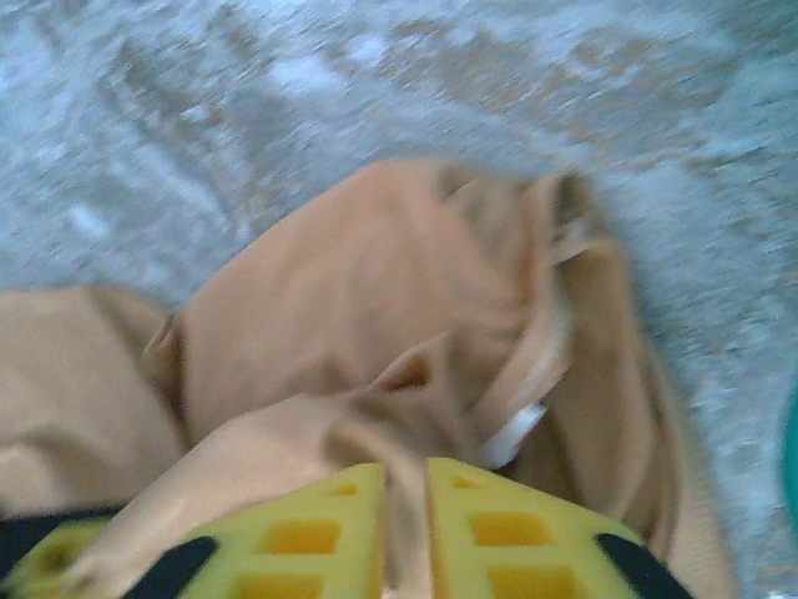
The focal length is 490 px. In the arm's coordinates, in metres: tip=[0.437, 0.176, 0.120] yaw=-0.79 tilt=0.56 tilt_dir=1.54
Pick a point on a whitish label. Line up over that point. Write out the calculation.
Whitish label: at (511, 439)
Spot straight below the gripper: (486, 403)
Gap right in the picture ≈ 0.008 m
Gap up in the picture ≈ -0.011 m
Picture right, in the arm's axes = (cos(yaw), sin(yaw)) = (cos(-0.79), sin(-0.79)) = (0.704, -0.710)
Picture up, in the arm's axes = (-sin(yaw), cos(yaw)) = (0.710, 0.704)
Move = gap right × picture right + gap up × picture up = 0.008 × (0.704, -0.710) + (-0.011) × (0.710, 0.704) = (-0.002, -0.013) m
Goal = tip + move = (0.437, 0.176) + (-0.002, -0.013) = (0.435, 0.163) m
Distance to move = √((-0.002)² + (-0.013)²) = 0.013 m
Lined up before moving (within 0.02 m)? 0.013 < 0.02, so yes
